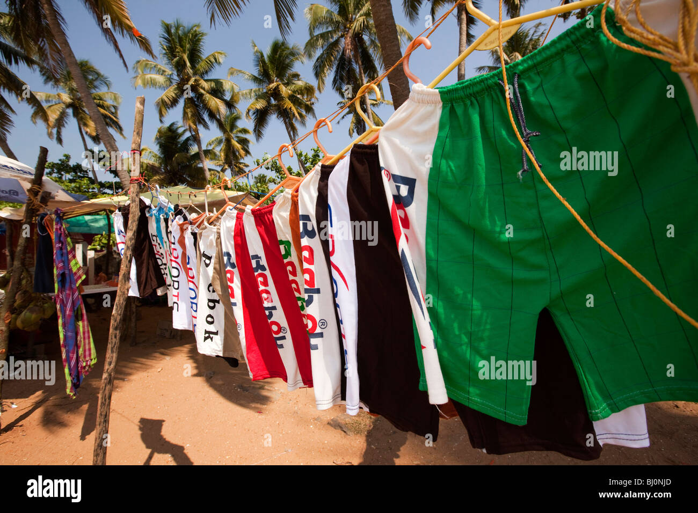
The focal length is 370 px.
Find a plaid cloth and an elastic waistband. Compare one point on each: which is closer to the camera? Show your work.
Plaid cloth: at (71, 310), depth: about 175.0 cm
Elastic waistband: at (535, 57), depth: about 51.8 cm
Depths: 51.8 < 175.0
Closer: elastic waistband
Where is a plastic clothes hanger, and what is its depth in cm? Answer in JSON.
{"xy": [364, 118], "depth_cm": 79.9}
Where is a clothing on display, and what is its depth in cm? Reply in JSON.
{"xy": [319, 299], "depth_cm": 80.8}
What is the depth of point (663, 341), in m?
0.50
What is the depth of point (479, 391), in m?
0.59
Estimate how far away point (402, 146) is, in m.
0.64
